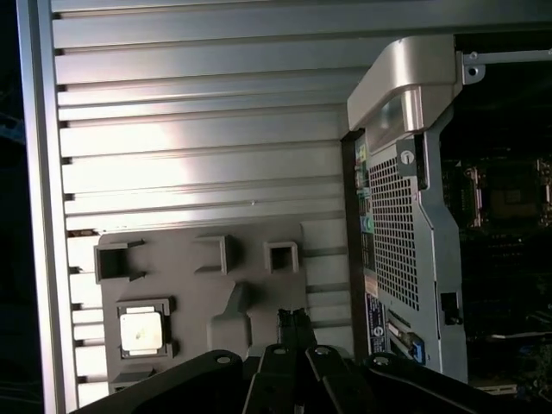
In this image, the depth of the grey fixture block at [182, 280] is roughly 37 centimetres.
The cpu at [141, 330] sits 35 centimetres from the camera.
From the look of it, point [331, 37] is 38 centimetres from the camera.
